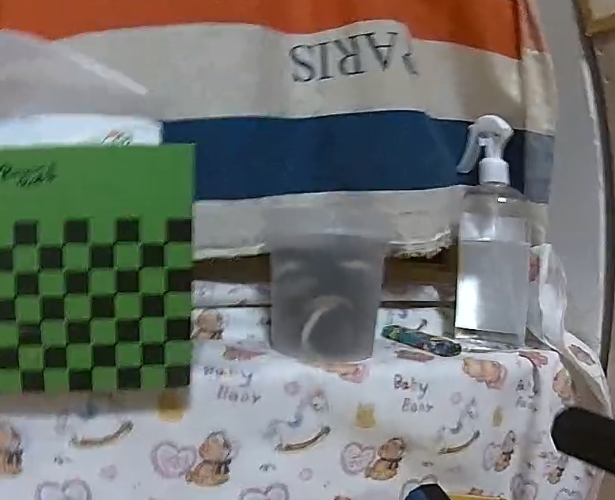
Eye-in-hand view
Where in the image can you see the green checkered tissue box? x=39, y=275
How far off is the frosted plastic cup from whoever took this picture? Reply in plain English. I'd estimate 33.1 cm.
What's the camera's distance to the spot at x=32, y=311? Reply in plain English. I'd estimate 21.6 cm.
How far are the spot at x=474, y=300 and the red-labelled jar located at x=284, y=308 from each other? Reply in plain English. I'd need a view that shows the red-labelled jar, and this one doesn't.
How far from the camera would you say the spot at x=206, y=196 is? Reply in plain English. The camera is 37.4 cm from the spot at x=206, y=196.
